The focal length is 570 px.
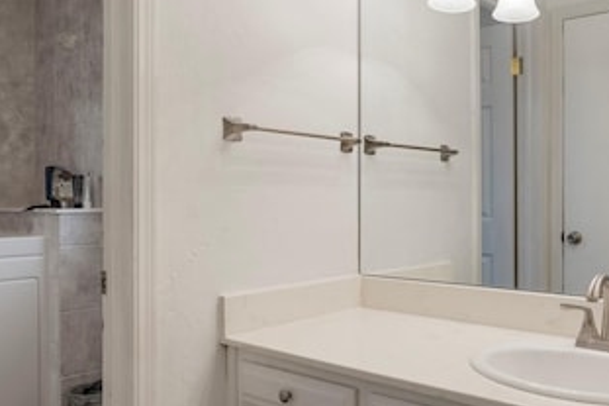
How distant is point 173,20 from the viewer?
1430 mm

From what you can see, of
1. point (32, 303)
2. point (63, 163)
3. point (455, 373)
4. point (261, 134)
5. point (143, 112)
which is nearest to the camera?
point (455, 373)

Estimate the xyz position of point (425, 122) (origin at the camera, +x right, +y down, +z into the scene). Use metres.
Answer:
(0.42, -0.27, 1.91)

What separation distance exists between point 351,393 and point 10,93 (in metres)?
3.06

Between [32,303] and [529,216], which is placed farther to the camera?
[32,303]

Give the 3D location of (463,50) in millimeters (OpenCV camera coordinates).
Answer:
(509, -485, 1767)

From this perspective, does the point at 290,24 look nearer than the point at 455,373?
No

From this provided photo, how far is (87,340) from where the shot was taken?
9.48ft

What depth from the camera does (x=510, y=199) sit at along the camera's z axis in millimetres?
1640

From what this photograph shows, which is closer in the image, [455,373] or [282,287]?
[455,373]

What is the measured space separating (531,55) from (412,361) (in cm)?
95

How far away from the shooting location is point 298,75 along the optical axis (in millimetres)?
1716

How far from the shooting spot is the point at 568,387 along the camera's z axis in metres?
1.22

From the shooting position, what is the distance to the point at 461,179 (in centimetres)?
180

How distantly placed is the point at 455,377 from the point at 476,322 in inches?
20.2

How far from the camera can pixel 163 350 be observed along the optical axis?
4.60 feet

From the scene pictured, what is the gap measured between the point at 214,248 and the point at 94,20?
2.15 metres

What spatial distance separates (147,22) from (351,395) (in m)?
0.95

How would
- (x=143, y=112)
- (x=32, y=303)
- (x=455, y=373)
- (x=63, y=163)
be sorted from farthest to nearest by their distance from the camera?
(x=63, y=163) → (x=32, y=303) → (x=143, y=112) → (x=455, y=373)

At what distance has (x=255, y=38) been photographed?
160 centimetres

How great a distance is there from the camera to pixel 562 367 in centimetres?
125

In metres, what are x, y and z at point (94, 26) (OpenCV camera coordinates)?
(-1.06, -0.91, 3.17)

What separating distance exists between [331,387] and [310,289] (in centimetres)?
48
